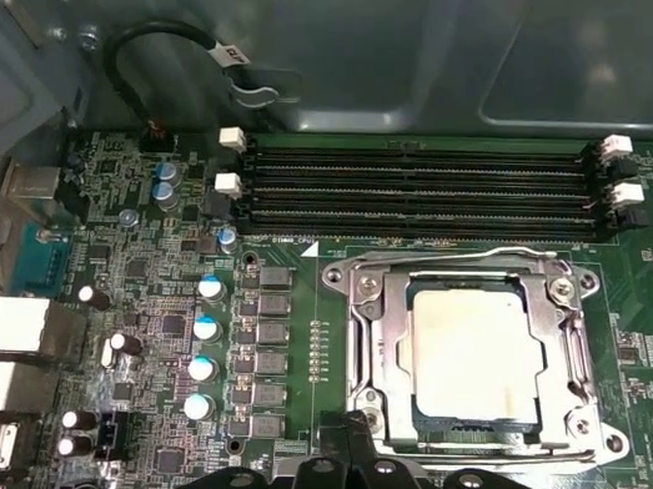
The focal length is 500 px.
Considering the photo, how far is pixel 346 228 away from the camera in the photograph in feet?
0.626

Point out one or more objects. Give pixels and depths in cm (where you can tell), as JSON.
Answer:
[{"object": "thin wire locking lever", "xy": [452, 258]}, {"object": "cpu cover", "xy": [376, 334], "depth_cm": 17.2}]

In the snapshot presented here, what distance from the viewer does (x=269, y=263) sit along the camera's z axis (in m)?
0.187

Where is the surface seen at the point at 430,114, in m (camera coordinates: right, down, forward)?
(0.041, -0.052, 0.199)

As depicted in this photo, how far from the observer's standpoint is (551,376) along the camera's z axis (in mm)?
167

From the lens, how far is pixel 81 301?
18.1 centimetres

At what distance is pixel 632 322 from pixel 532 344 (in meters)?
0.042

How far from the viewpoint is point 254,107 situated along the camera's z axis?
0.642 feet

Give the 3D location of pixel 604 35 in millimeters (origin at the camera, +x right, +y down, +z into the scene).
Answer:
(89, -67, 158)

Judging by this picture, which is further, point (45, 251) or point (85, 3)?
point (45, 251)

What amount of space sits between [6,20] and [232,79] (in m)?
0.073

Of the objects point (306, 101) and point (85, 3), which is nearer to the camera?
point (85, 3)

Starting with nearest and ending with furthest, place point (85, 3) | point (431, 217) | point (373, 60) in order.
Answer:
point (85, 3), point (373, 60), point (431, 217)

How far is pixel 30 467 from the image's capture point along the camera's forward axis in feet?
0.522

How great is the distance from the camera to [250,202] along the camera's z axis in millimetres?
188

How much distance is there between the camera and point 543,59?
168 mm

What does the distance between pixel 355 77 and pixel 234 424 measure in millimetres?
130

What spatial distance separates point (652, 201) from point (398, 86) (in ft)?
0.368
